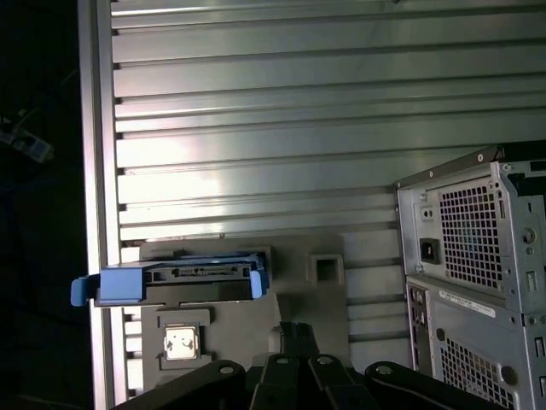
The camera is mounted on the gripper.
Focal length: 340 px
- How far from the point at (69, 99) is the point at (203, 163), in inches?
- about 42.3 in
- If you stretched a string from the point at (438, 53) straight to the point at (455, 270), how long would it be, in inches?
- about 9.8 in
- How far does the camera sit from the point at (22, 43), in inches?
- about 46.1 in
